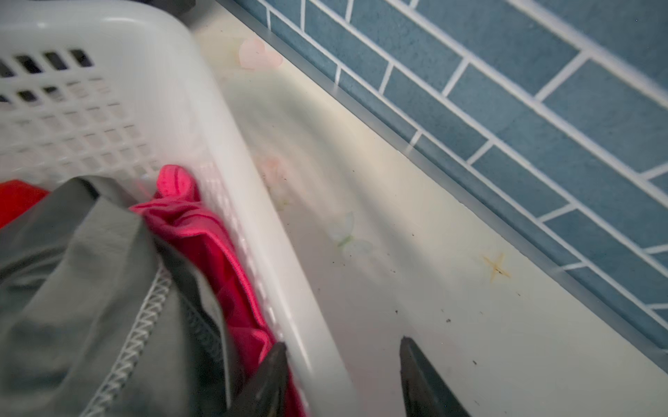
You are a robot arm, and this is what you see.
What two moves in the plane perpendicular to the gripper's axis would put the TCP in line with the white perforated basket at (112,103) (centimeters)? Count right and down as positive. (-13.0, -8.1)
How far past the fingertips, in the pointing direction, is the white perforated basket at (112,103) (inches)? 3.5
